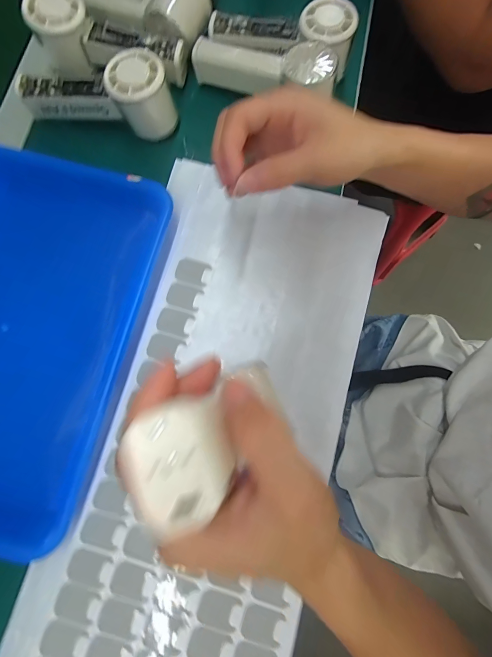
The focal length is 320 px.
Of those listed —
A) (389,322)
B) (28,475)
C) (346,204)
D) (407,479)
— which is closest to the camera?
(28,475)

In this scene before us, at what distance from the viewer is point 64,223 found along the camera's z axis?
0.33 metres

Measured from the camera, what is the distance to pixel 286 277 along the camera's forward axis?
1.055 feet

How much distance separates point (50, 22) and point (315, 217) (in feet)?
1.04

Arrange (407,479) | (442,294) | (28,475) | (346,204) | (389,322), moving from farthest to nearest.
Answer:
(442,294) > (389,322) > (407,479) > (346,204) > (28,475)

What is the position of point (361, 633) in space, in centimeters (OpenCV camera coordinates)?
(6.2, 16.2, 17.8)

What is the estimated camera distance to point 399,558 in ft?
1.40

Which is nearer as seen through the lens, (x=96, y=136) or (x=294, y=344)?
(x=294, y=344)

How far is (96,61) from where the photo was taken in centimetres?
34.2

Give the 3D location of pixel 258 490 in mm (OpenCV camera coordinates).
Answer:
(6, 65, 133)

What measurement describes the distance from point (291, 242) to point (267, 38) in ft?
0.71

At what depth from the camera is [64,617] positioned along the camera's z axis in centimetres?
27.5

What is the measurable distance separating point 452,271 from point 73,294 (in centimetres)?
93.4

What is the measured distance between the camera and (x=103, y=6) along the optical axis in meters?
0.34

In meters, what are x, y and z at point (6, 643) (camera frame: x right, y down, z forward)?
(-0.188, 0.247, 0.275)

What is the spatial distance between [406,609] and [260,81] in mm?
455

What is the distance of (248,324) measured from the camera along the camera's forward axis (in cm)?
30.8

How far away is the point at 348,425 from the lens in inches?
17.63

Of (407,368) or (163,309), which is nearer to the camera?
(163,309)

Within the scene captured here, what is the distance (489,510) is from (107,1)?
63.2 cm

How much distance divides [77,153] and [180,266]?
19.9 cm

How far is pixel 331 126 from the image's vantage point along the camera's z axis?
0.21 m

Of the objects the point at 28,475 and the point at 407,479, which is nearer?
the point at 28,475
